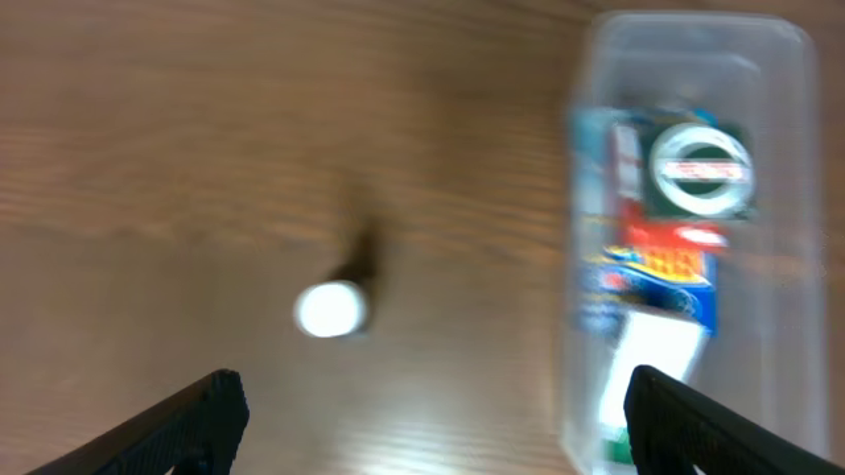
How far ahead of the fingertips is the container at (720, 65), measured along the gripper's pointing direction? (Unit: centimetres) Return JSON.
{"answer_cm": 22.3}
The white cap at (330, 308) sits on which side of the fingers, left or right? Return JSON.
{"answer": "left"}
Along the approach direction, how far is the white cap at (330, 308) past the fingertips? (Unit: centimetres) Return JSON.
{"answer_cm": 12.4}
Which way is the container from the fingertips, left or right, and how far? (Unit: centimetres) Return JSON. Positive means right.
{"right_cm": 19.0}
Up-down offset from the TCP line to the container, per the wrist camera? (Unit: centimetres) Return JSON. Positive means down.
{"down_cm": -5.2}
